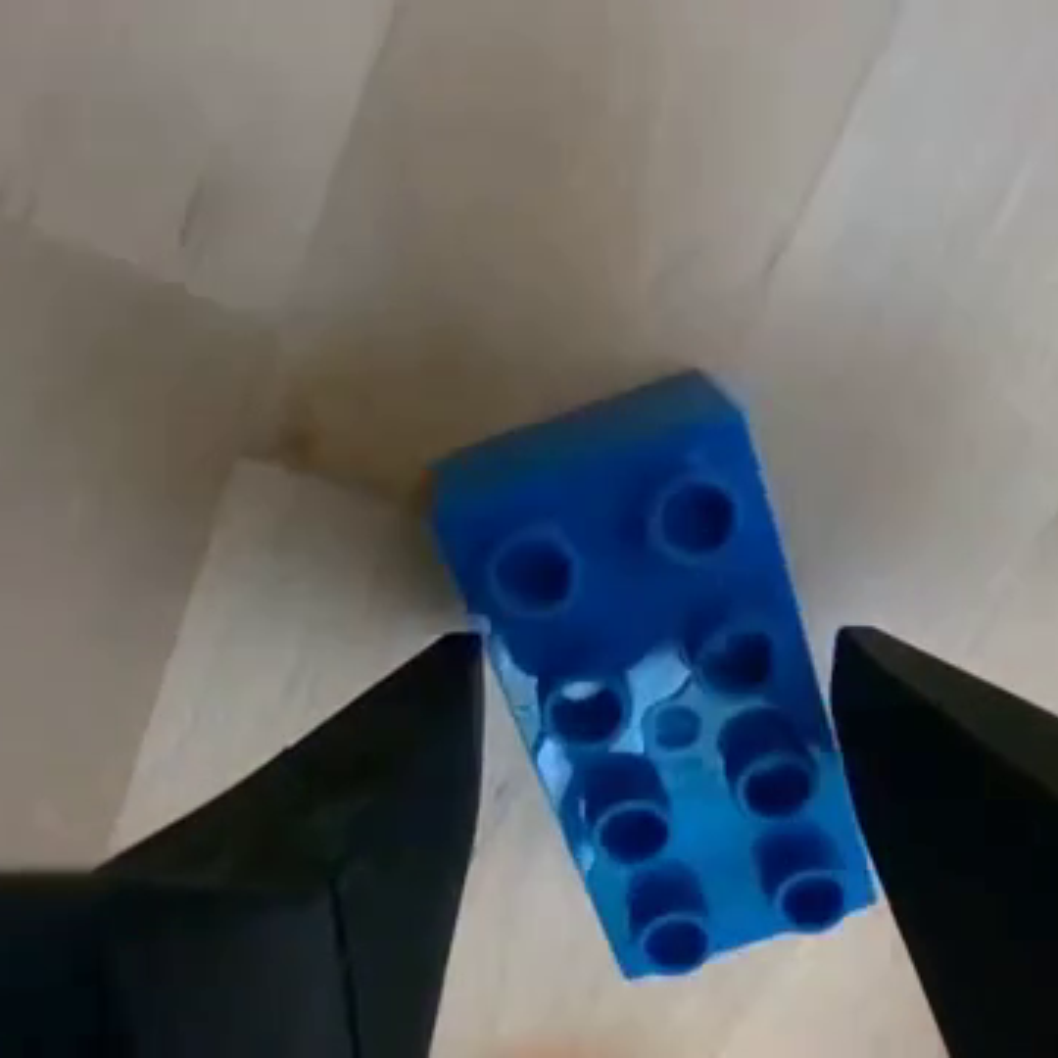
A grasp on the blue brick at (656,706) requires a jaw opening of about 33 mm.
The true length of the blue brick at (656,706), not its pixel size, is 67 mm.
